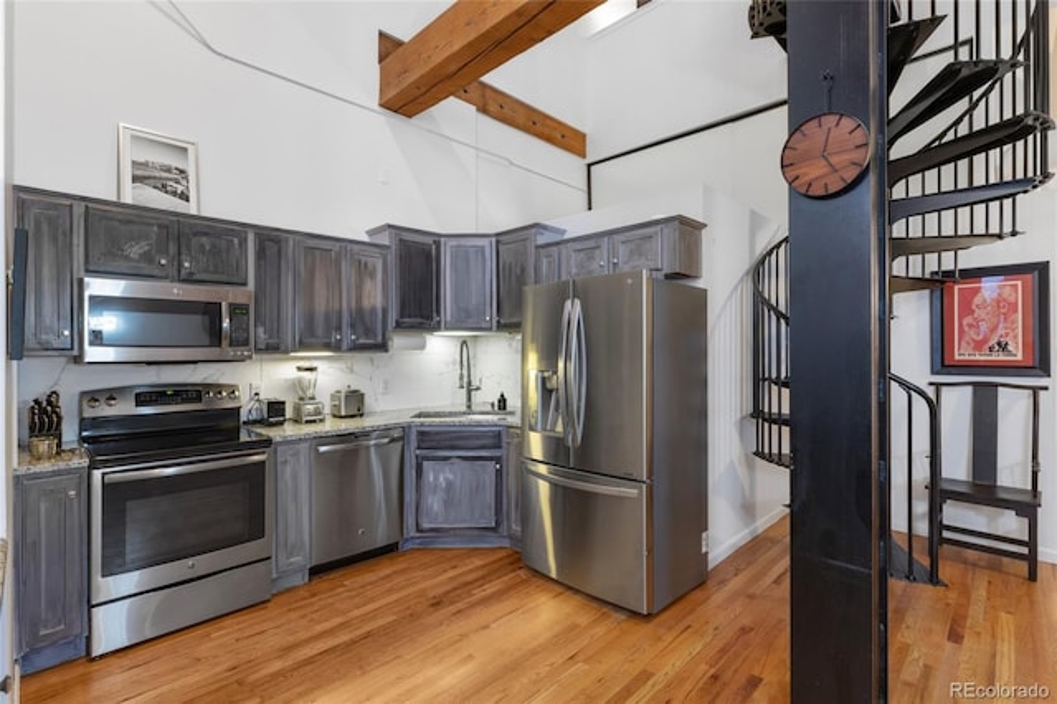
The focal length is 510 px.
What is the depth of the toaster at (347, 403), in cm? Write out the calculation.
Opposite edges: (330, 403), (365, 403)
Physical size ≈ 26.1 cm
Size in pixels = 365 - 330 = 35 px
Distance from the camera = focal length * physical size / size in pixels = 510 * 26.1 / 35 = 380.3 cm
